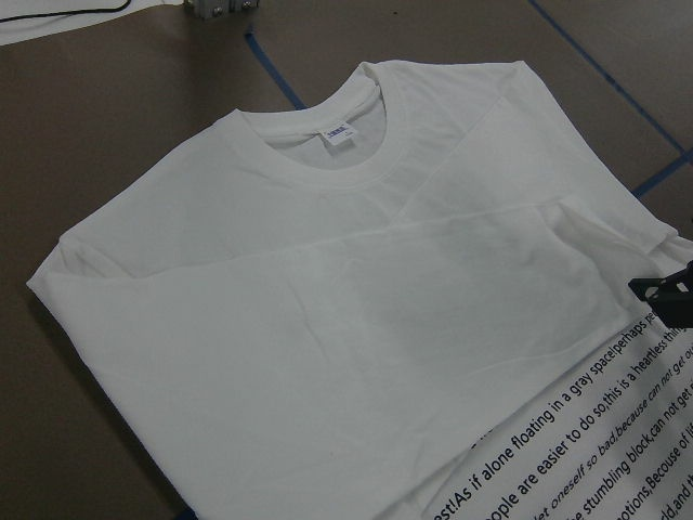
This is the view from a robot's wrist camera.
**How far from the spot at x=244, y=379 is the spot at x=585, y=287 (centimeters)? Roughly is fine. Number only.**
31

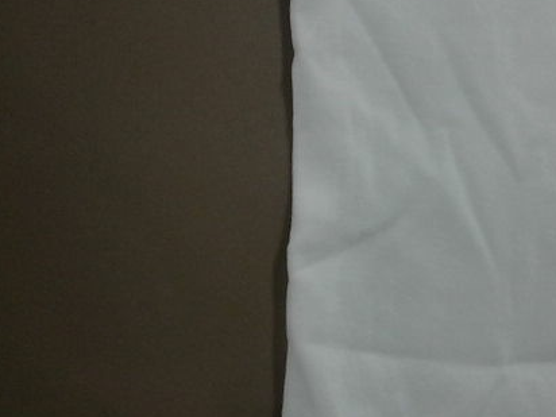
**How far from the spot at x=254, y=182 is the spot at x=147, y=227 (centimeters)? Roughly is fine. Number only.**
3

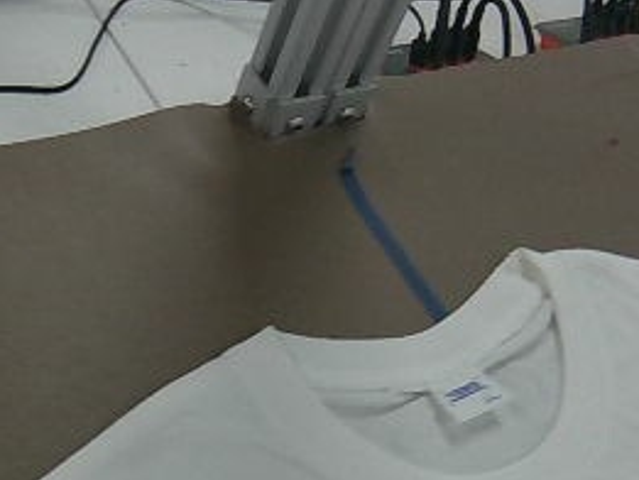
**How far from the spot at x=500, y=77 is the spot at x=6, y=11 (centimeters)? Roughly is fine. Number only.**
32

